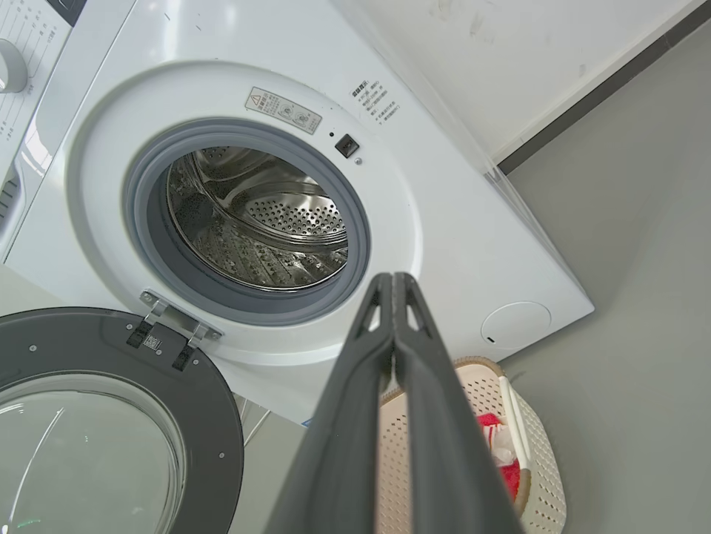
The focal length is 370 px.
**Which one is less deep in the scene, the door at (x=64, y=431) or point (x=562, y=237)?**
The door at (x=64, y=431) is the nearer one.

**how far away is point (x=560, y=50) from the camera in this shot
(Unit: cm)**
I'd estimate 82.9 centimeters.

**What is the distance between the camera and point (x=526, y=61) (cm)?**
Around 85.2 centimeters.

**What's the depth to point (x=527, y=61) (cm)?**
Approximately 85.2 centimeters.

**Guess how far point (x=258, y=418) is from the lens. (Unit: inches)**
About 51.9 inches.

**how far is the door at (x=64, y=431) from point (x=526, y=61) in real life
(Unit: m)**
approx 1.132 meters

